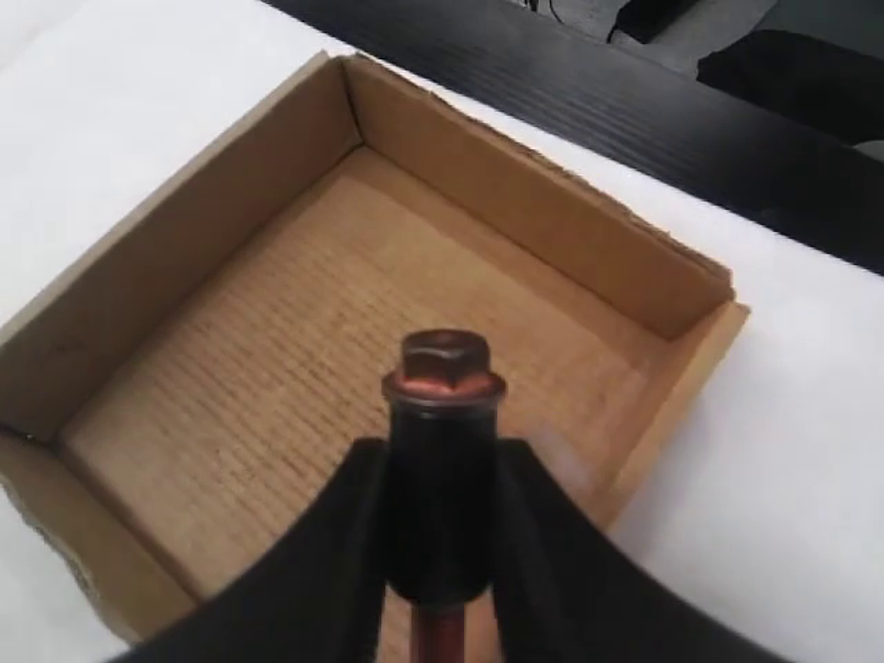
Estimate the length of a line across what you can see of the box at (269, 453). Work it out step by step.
Actual span ~ 17.2 cm
Opposite edges: (96, 604), (582, 182)
Span in pixels = sqrt((582 - 96)**2 + (604 - 182)**2) = 644 px
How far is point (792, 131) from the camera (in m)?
0.27
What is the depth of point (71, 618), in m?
0.20
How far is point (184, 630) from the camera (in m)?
0.07
